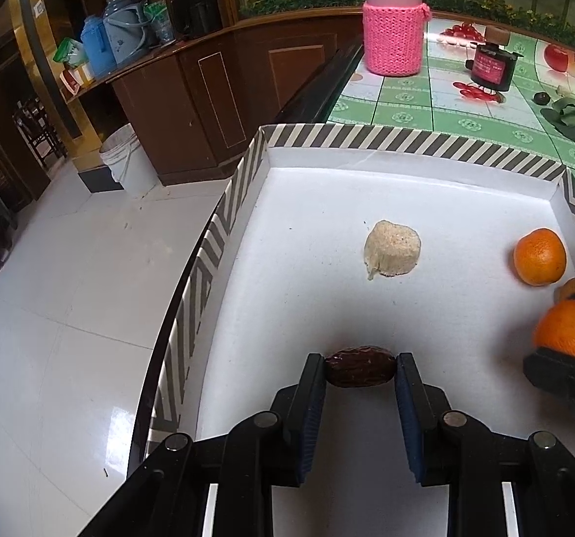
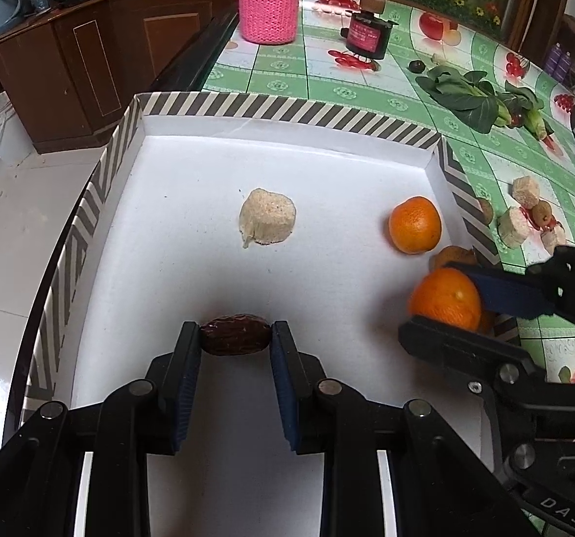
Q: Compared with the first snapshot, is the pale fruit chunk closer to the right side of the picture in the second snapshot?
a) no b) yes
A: a
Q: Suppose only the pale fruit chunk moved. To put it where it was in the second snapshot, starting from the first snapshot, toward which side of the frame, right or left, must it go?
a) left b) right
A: a
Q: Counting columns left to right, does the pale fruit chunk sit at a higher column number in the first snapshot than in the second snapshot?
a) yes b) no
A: a
